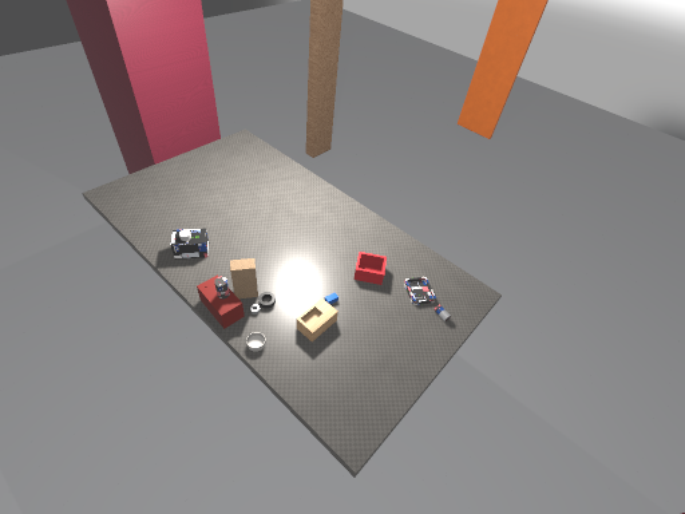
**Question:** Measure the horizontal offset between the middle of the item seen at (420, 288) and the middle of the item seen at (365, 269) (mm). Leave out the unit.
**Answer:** 178

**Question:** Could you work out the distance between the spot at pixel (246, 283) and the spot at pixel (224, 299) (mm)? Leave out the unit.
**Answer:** 81

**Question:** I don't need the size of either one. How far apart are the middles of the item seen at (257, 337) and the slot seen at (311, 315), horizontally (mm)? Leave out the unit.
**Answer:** 167

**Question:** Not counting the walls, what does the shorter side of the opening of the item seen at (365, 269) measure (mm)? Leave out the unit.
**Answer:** 67

